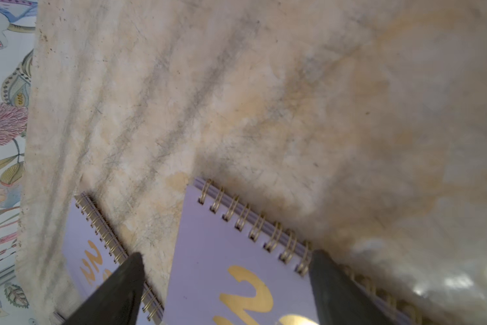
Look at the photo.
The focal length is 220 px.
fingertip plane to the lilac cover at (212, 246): 0.03 metres
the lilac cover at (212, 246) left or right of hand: left
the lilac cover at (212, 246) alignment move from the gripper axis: 0.01 metres to the left / 0.02 metres down
